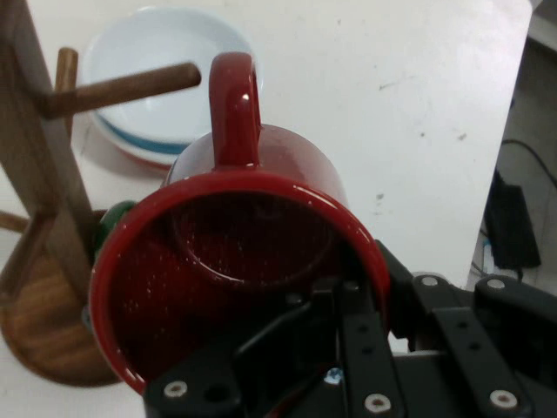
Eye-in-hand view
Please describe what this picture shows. A black gripper holds a red mug above a white table, beside a wooden stand with pegs and a stack of dishes.
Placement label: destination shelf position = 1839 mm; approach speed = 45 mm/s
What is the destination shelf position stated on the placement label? The stated destination shelf position is 1839 mm.
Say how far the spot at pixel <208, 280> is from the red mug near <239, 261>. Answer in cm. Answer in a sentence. From the spot at pixel <208, 280> to the red mug near <239, 261> it is 1.5 centimetres.
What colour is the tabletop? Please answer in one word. White
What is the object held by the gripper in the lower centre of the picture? A mug
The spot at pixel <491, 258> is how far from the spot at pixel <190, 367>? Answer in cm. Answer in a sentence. Between the spot at pixel <190, 367> and the spot at pixel <491, 258>, the distance is 112.3 centimetres.
